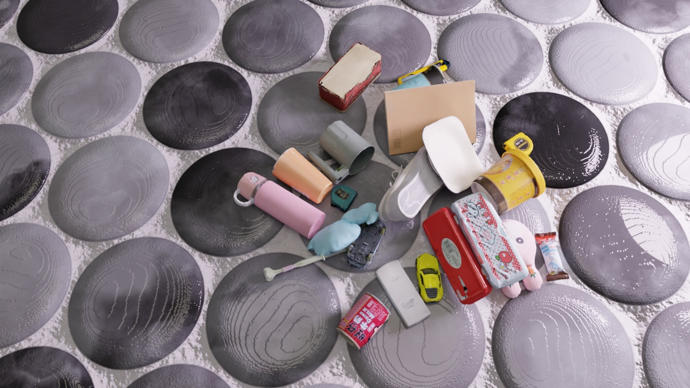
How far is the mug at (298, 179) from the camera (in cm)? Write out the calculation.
Edge pixels: (279, 157), (326, 196)
Physical size ≈ 13.6 cm
Size in the image = √((326 - 279)² + (196 - 157)²) = 61 px
Focal length ≈ 490 px
Depth = focal length · physical size / size in the image = 490 · 13.6 / 61 = 109.2 cm
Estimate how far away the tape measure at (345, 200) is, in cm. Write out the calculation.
Edge pixels: (347, 186), (336, 207)
Physical size ≈ 5.5 cm
Size in the image = √((347 - 336)² + (207 - 186)²) = 24 px
Depth = focal length · physical size / size in the image = 490 · 5.5 / 24 = 112.3 cm
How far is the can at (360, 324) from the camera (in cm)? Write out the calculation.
Edge pixels: (381, 301), (345, 340)
Physical size ≈ 10.2 cm
Size in the image = √((381 - 345)² + (340 - 301)²) = 53 px
Depth = focal length · physical size / size in the image = 490 · 10.2 / 53 = 94.3 cm
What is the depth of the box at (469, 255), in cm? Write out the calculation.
Edge pixels: (456, 200), (502, 288)
Physical size ≈ 20.0 cm
Size in the image = √((502 - 456)² + (288 - 200)²) = 99 px
Depth = focal length · physical size / size in the image = 490 · 20.0 / 99 = 99.0 cm
